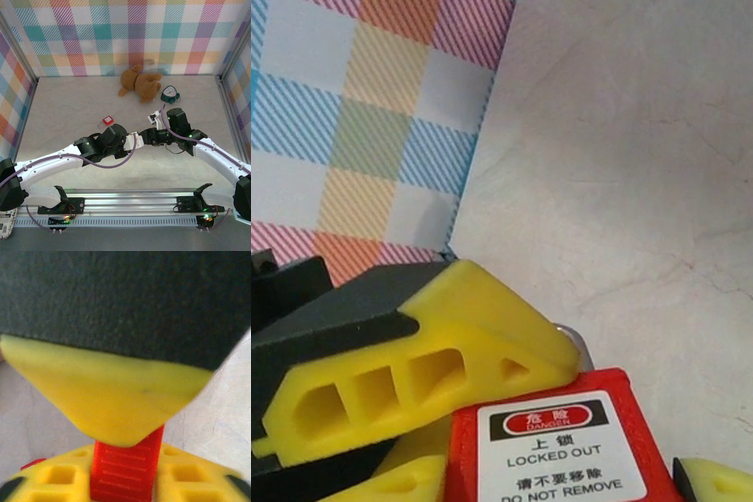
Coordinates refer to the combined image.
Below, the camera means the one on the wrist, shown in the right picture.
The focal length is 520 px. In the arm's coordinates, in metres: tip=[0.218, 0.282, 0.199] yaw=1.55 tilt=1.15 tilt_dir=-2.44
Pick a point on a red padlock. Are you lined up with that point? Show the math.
Red padlock: at (561, 466)
Spot straight below the gripper: (564, 488)
Error right in the picture ≈ 0.007 m
Error up in the picture ≈ 0.004 m
Picture right, in the arm's axes = (cos(yaw), sin(yaw)) = (cos(1.55), sin(1.55)) = (0.021, 1.000)
Picture up, in the arm's axes = (-sin(yaw), cos(yaw)) = (-1.000, 0.021)
Move = error right × picture right + error up × picture up = 0.007 × (0.021, 1.000) + 0.004 × (-1.000, 0.021) = (-0.004, 0.007) m
New position = tip + move = (0.218, 0.282) + (-0.004, 0.007) = (0.214, 0.289) m
Distance to move = √((-0.004)² + 0.007²) = 0.008 m
Lined up (within 0.02 m)? 0.008 < 0.02, so yes
